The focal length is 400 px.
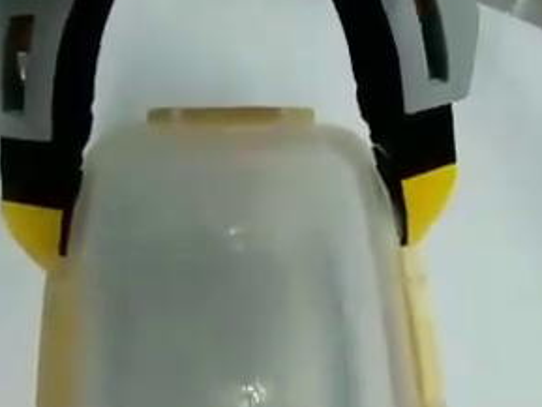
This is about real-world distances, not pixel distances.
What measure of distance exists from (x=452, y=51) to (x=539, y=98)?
0.34 meters

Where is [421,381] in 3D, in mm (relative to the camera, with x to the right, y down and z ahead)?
(58, 64, 131)

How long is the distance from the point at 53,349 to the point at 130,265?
4.7cm

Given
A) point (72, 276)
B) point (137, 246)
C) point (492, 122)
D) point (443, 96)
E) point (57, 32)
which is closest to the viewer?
point (57, 32)

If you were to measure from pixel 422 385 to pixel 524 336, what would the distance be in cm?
11.2

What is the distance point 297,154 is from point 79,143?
98 millimetres

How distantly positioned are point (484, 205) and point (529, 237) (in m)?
0.04

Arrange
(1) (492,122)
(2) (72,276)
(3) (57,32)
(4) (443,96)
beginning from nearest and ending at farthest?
(3) (57,32) → (4) (443,96) → (2) (72,276) → (1) (492,122)

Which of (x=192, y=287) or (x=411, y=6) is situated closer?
(x=411, y=6)

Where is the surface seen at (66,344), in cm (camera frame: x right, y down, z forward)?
(-7.2, 4.6, 11.9)

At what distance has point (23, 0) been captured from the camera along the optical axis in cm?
7.1

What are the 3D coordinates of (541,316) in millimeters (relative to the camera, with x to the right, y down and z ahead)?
(171, 59, 201)

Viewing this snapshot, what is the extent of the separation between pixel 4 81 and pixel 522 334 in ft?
0.87

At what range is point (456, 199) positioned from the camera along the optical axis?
9.29 inches

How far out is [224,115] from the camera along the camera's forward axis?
0.18m

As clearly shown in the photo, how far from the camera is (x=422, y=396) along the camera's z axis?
0.13m

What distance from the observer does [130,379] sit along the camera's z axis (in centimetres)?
13.1

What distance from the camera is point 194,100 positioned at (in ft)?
0.83

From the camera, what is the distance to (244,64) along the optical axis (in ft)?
0.91

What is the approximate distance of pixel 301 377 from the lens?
0.458ft

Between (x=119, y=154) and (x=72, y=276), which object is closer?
(x=72, y=276)

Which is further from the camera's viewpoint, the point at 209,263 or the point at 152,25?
the point at 152,25

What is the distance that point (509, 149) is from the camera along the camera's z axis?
0.905 feet
